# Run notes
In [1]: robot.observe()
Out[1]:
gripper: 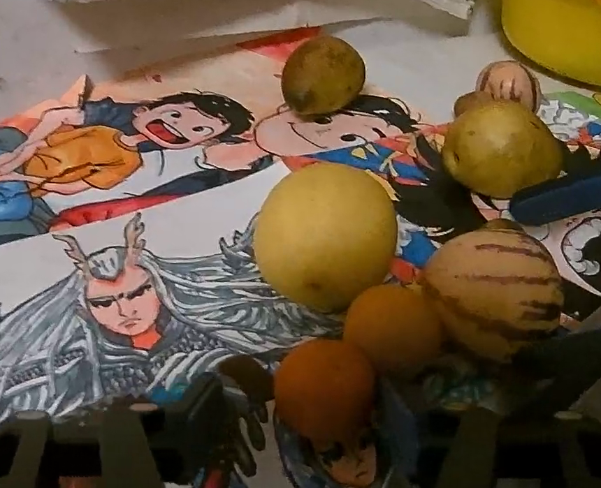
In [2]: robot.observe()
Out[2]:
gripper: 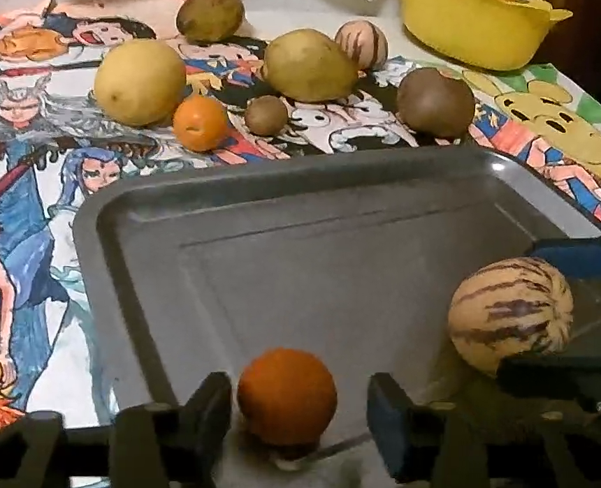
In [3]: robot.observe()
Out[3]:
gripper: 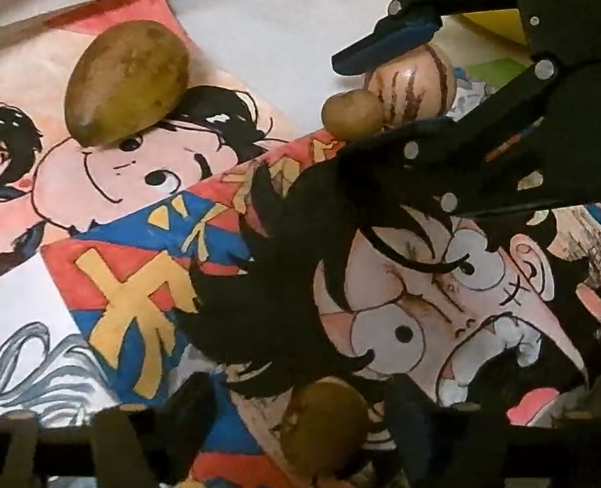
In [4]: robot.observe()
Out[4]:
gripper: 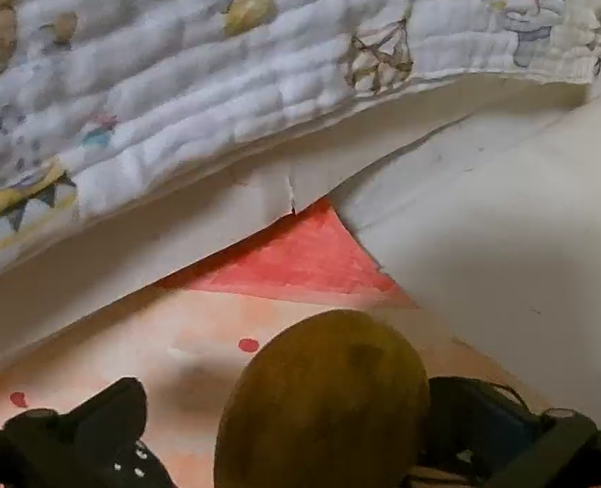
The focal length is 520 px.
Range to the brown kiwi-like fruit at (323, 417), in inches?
4.6 in.
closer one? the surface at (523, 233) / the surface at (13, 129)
The surface at (13, 129).
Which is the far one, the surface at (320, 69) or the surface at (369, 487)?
The surface at (320, 69).
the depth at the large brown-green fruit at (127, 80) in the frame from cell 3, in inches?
8.2 in.
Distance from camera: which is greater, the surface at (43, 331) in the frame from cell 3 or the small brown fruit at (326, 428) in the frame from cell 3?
The surface at (43, 331) in the frame from cell 3.
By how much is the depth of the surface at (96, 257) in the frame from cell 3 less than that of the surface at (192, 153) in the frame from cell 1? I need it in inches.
4.3 in.
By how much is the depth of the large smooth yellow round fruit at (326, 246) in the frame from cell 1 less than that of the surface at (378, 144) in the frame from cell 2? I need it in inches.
7.0 in.
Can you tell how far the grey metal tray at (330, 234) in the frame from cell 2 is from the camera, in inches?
10.5 in.
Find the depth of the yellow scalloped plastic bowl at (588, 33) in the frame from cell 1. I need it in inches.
15.2 in.
